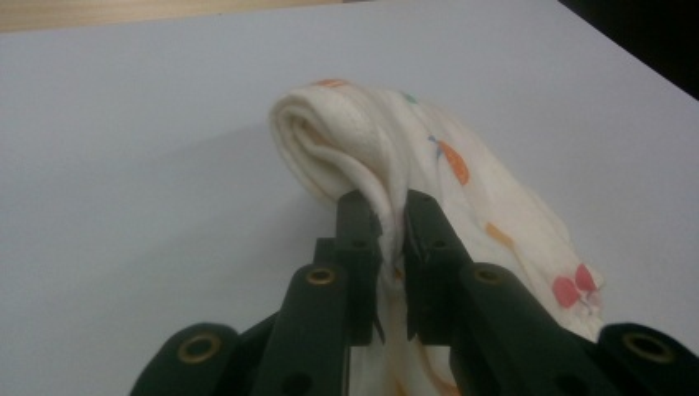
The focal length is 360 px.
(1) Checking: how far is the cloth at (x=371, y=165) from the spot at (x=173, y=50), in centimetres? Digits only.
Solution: 17.0
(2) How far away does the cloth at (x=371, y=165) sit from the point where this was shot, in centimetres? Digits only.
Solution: 9.7
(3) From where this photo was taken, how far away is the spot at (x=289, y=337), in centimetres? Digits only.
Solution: 5.6
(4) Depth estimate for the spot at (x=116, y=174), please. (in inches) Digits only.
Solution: 6.0
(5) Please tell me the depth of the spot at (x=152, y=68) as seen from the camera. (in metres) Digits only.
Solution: 0.193
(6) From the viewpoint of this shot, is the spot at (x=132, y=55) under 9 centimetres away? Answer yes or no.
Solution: No
